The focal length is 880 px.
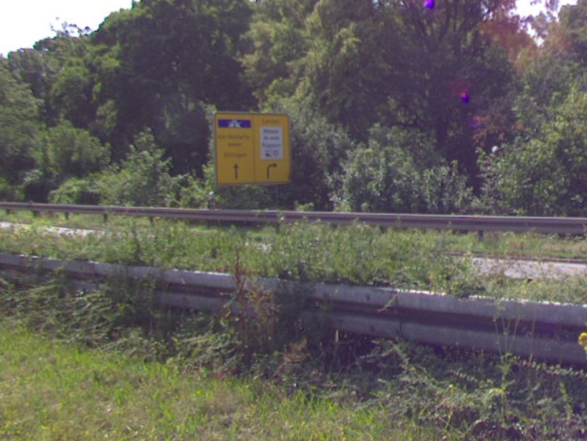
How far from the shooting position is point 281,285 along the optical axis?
5.98m

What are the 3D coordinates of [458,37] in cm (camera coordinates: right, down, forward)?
(826, -903, 4355)

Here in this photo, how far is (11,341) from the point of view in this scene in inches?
328

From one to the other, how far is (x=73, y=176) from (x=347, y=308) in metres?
50.9

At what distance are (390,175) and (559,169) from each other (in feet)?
17.2

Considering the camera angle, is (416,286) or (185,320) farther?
(185,320)

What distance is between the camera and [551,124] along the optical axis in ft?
71.6

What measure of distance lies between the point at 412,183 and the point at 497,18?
84.4 ft

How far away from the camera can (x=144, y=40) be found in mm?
68782

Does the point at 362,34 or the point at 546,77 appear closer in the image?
the point at 362,34

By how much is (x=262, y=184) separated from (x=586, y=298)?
1004 inches

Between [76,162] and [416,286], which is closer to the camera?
[416,286]

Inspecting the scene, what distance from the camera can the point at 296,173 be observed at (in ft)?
98.1

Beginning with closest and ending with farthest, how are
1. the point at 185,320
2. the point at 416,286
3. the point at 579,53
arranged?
1. the point at 416,286
2. the point at 185,320
3. the point at 579,53

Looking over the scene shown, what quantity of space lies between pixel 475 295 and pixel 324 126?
26614mm

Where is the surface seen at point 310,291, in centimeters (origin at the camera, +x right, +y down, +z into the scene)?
(12, 45, 582)

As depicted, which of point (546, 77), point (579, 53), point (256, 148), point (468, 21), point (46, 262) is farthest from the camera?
point (579, 53)

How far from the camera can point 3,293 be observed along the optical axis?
962 cm

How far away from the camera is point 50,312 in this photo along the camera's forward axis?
8.68 meters

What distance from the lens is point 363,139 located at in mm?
34023

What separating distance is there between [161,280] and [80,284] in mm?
1352

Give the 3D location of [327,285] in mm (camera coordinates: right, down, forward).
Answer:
(229, 400, 5699)

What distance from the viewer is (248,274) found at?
18.6 feet
